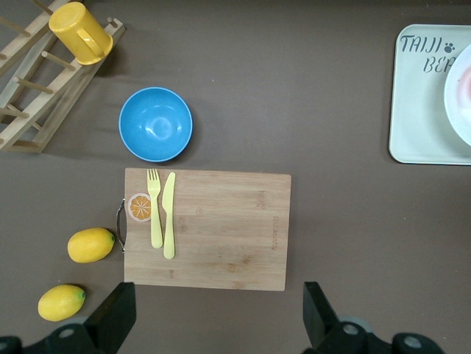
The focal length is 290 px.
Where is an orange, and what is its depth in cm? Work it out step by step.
Location: (140, 202)
Opposite edges: (139, 193), (139, 221)
Size in pixels = 221 - 193 = 28 px
Actual size: about 5.6 cm
Distance = focal length * actual size / size in pixels = 290 * 5.6 / 28 = 58.0 cm
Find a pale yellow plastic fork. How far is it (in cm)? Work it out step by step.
Location: (152, 175)
Opposite edges: (153, 168), (158, 248)
Size in pixels = sqrt((158 - 153)^2 + (248 - 168)^2) = 80 px
Actual size: about 15.8 cm
Distance = focal length * actual size / size in pixels = 290 * 15.8 / 80 = 57.3 cm
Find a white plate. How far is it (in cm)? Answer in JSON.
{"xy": [458, 79], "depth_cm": 55.8}
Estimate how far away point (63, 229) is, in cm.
58.4
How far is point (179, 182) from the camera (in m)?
0.564
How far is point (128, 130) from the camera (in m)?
0.529
